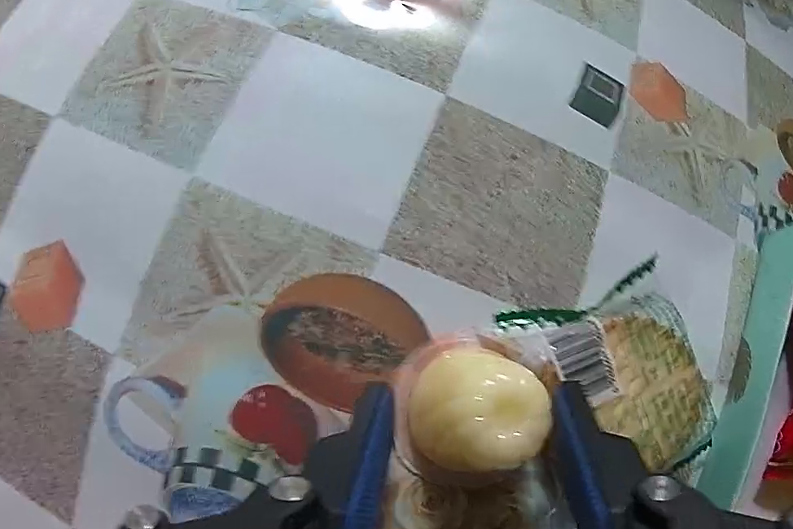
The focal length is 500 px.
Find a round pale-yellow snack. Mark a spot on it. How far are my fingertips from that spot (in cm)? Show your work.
Where the fingertips would meet: pixel (467, 398), depth ≈ 13.1 cm
Round pale-yellow snack: pixel (477, 411), depth ≈ 11.5 cm
Ahead = object depth - fingertip depth = 11.5 - 13.1 = -1.6 cm
Right of the fingertips ≈ 0.2 cm
Down from the fingertips ≈ -0.1 cm
Straight-line distance = √(ahead² + right² + down²) = √((-1.6)² + 0.2² + (-0.1)²) = 1.6 cm
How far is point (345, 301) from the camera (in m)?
0.145
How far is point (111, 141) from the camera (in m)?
0.133
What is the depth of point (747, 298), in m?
0.186
